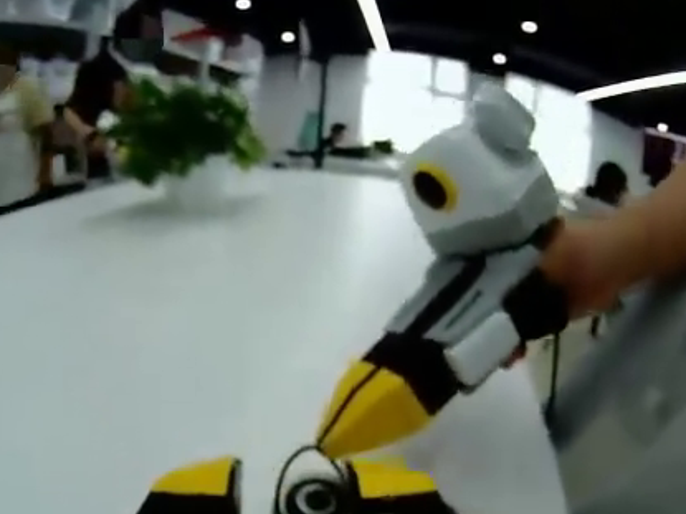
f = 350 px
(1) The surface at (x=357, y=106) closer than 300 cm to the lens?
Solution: No
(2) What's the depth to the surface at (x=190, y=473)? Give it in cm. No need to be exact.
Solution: 8
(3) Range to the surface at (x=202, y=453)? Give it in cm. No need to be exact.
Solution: 17
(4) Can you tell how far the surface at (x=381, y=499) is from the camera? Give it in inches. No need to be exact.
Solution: 3
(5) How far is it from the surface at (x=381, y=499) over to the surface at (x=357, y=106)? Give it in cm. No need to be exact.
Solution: 526
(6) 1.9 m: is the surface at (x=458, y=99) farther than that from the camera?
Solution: Yes
